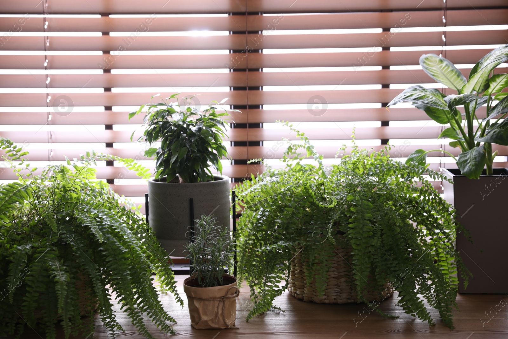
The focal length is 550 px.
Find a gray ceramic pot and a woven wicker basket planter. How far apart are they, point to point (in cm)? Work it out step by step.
Gray ceramic pot: pixel (180, 210), depth ~ 123.8 cm
Woven wicker basket planter: pixel (334, 282), depth ~ 120.9 cm
Offset in the image plane ~ 37.5 cm
Depth offset = 123.8 - 120.9 = 2.9 cm
Distance = sqrt(offset in the image plane**2 + depth offset**2) = sqrt(37.5**2 + 2.9**2) = 37.6 cm
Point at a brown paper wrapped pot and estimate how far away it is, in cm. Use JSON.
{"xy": [212, 304], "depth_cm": 112.2}
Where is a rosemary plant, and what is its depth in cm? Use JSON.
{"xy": [210, 252], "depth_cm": 112.7}
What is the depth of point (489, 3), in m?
1.58
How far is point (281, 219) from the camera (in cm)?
115.4
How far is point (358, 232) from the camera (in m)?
1.10
